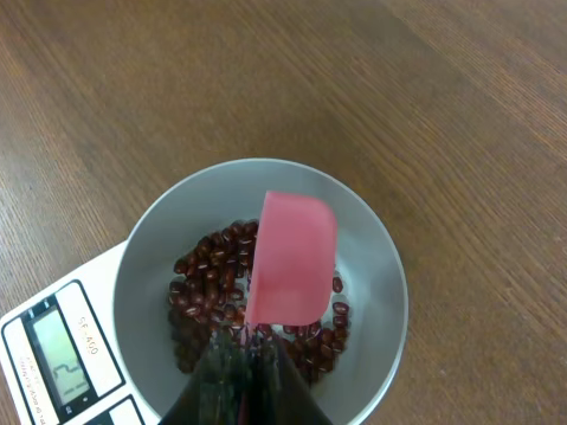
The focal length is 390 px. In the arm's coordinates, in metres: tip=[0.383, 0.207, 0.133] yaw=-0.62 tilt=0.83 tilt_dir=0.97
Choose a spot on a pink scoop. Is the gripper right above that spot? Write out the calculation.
Pink scoop: at (287, 308)
Going straight down, the gripper lands at: (259, 364)
Gap right in the image ≈ 0.009 m
Gap up in the image ≈ 0.011 m
Image right, in the arm's axes = (cos(yaw), sin(yaw)) = (cos(-0.62), sin(-0.62)) = (0.814, -0.581)
Image up, in the arm's axes = (-sin(yaw), cos(yaw)) = (0.581, 0.814)
Move = gap right × image right + gap up × image up = 0.009 × (0.814, -0.581) + 0.011 × (0.581, 0.814) = (0.014, 0.004) m
Goal = tip + move = (0.383, 0.207) + (0.014, 0.004) = (0.397, 0.211) m
Length of the move = √(0.014² + 0.004²) = 0.015 m
Lined up (within 0.02 m)? 0.015 < 0.02, so yes
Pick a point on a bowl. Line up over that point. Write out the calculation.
Bowl: at (216, 198)
Going straight down, the gripper lands at: (259, 364)
Gap right in the image ≈ -0.021 m
Gap up in the image ≈ 0.076 m
Image right, in the arm's axes = (cos(yaw), sin(yaw)) = (cos(-0.62), sin(-0.62)) = (0.814, -0.581)
Image up, in the arm's axes = (-sin(yaw), cos(yaw)) = (0.581, 0.814)
Move = gap right × image right + gap up × image up = -0.021 × (0.814, -0.581) + 0.076 × (0.581, 0.814) = (0.027, 0.074) m
Goal = tip + move = (0.383, 0.207) + (0.027, 0.074) = (0.410, 0.281) m
Length of the move = √(0.027² + 0.074²) = 0.079 m
Lined up before moving (within 0.02 m)? 0.079 ≥ 0.02, so no
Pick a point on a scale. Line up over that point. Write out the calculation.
Scale: at (69, 381)
Going straight down, the gripper lands at: (259, 364)
Gap right in the image ≈ -0.105 m
Gap up in the image ≈ -0.010 m
Image right, in the arm's axes = (cos(yaw), sin(yaw)) = (cos(-0.62), sin(-0.62)) = (0.814, -0.581)
Image up, in the arm's axes = (-sin(yaw), cos(yaw)) = (0.581, 0.814)
Move = gap right × image right + gap up × image up = -0.105 × (0.814, -0.581) + (-0.010) × (0.581, 0.814) = (-0.091, 0.053) m
Goal = tip + move = (0.383, 0.207) + (-0.091, 0.053) = (0.292, 0.260) m
Length of the move = √((-0.091)² + 0.053²) = 0.105 m
Lined up before moving (within 0.02 m)? 0.105 ≥ 0.02, so no
